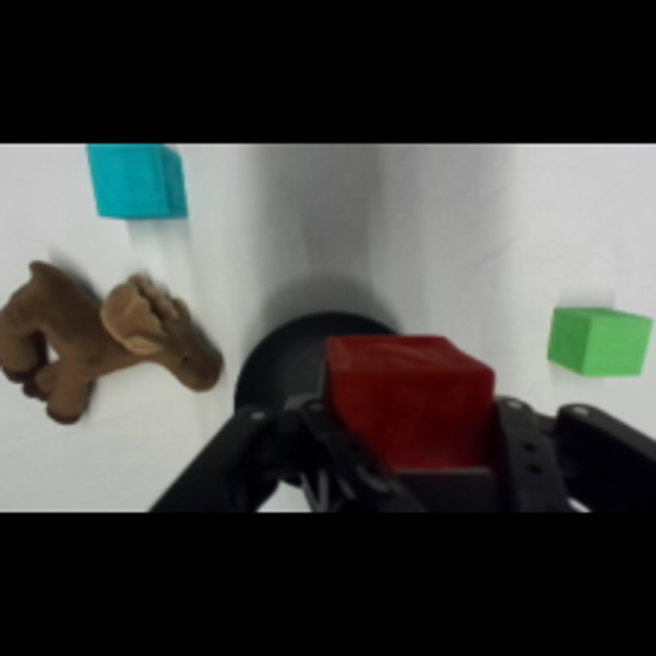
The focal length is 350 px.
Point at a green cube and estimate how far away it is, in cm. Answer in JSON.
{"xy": [590, 344], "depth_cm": 32.4}
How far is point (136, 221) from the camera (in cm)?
33.6
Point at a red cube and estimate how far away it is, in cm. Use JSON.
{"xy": [423, 405], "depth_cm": 11.5}
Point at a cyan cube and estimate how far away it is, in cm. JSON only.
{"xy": [130, 180], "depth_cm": 28.2}
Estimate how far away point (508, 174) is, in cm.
33.9
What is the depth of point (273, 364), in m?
0.349
